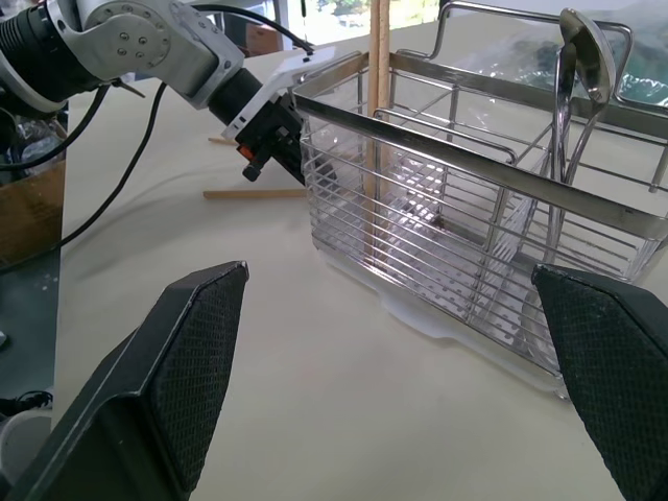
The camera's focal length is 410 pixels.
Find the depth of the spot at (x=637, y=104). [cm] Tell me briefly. The depth of the spot at (x=637, y=104) is 19.5 centimeters.
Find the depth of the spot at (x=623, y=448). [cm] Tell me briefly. The depth of the spot at (x=623, y=448) is 6.9 centimeters.
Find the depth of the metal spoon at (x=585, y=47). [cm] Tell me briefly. The depth of the metal spoon at (x=585, y=47) is 18.9 centimeters.
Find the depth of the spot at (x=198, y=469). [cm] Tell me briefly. The depth of the spot at (x=198, y=469) is 7.0 centimeters.
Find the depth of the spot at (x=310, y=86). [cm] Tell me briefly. The depth of the spot at (x=310, y=86) is 25.3 centimeters.
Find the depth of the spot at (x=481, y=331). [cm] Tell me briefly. The depth of the spot at (x=481, y=331) is 25.9 centimeters.
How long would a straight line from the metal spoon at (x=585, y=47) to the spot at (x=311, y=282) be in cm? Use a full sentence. The real-world distance between the metal spoon at (x=585, y=47) and the spot at (x=311, y=282) is approximately 21.6 centimeters.
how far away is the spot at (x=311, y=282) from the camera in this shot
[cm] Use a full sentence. From the viewpoint of this photo, the spot at (x=311, y=282) is 31.2 centimeters away.
